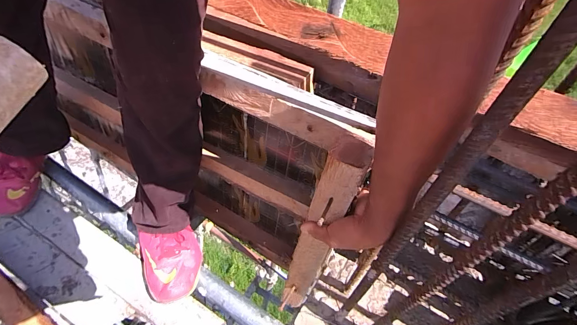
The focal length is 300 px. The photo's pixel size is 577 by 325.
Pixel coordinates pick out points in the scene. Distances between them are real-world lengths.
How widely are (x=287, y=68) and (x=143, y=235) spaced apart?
1.498ft

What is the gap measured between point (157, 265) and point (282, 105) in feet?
1.379

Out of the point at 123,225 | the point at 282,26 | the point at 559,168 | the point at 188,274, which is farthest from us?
the point at 123,225

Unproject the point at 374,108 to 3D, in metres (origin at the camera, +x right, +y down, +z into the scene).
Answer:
(0.151, -0.095, 0.528)

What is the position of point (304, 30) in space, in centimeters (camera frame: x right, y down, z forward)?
(2.6, -21.5, 48.6)

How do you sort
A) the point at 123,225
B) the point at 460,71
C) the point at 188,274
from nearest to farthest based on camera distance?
the point at 460,71
the point at 188,274
the point at 123,225

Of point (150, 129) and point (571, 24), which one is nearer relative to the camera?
point (571, 24)

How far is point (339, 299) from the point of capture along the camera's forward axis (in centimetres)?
65.5

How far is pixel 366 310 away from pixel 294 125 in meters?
0.453

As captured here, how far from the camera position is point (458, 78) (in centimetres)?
21.0

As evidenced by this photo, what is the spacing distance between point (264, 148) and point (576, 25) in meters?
0.473

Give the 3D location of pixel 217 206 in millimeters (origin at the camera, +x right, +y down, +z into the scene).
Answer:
(-187, 115, 783)

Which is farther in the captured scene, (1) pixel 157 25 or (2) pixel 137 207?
(2) pixel 137 207

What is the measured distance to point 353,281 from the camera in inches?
23.56

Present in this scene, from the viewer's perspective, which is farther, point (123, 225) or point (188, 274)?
point (123, 225)

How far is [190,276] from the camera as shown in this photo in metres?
0.607

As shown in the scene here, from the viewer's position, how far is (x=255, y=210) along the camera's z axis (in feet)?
2.383

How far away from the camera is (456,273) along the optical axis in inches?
12.32

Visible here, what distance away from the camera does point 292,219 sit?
0.669m

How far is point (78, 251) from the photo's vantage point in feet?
2.260

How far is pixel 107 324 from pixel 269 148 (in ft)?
1.531

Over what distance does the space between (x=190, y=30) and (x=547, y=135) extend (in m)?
0.466

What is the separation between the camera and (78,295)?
613 millimetres
